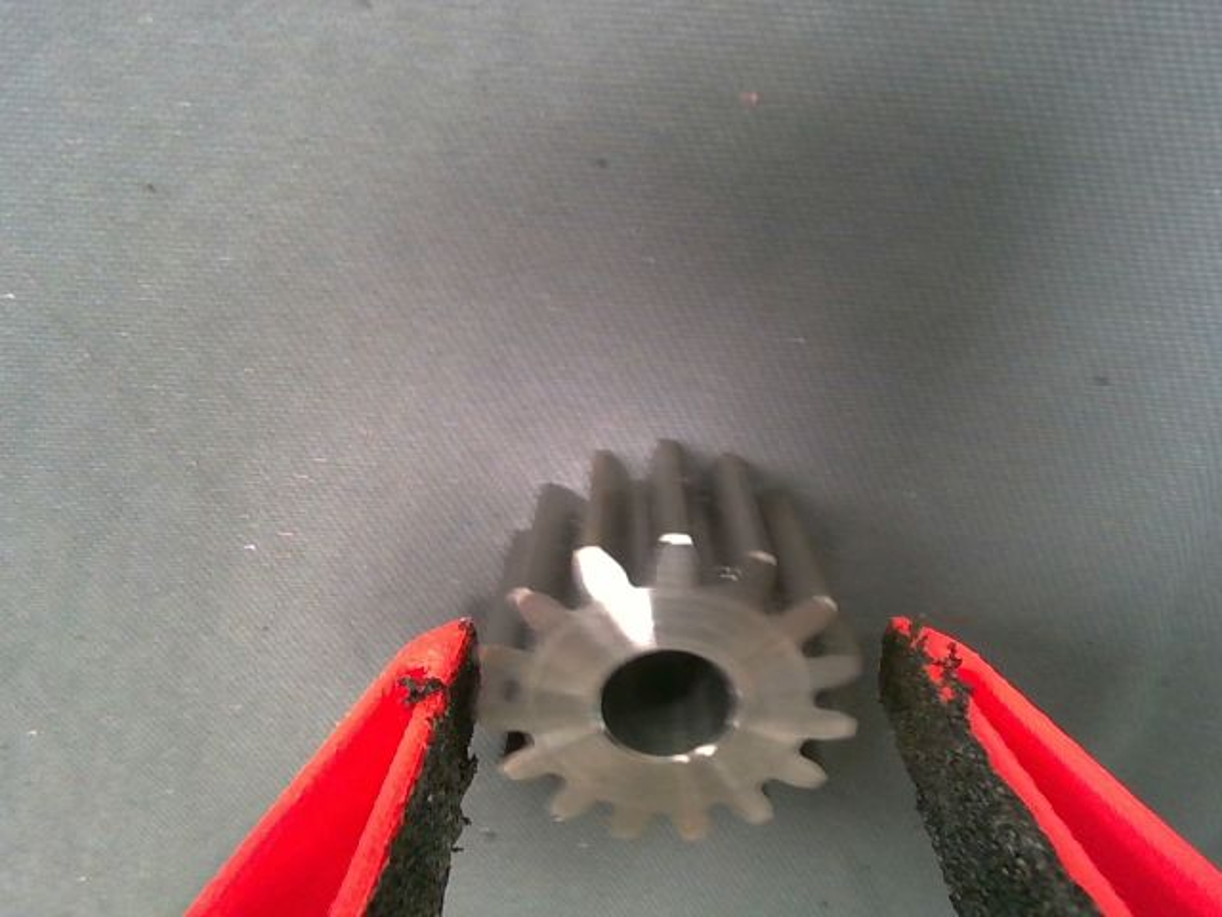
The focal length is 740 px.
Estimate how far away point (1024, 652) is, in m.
0.110
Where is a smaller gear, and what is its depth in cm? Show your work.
Position in the image: (665, 681)
Endpoints: (665, 814), (679, 447)
Span in the image = √((679 - 665)² + (814 - 447)²) = 367 px
True span ≈ 4.4 cm
Depth = focal length · true span / span in the image = 740 · 4.4 / 367 = 8.9 cm
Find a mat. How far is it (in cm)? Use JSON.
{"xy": [611, 230], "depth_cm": 8.6}
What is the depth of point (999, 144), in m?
0.083
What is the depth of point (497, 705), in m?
0.081
